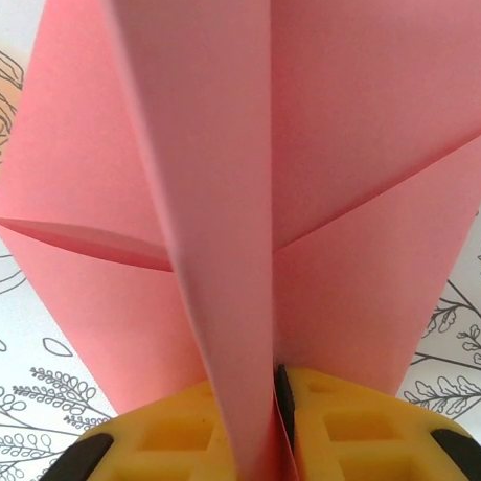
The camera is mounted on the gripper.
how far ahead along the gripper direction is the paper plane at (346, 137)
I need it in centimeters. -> 0.8
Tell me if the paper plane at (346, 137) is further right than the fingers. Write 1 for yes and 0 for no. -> 1
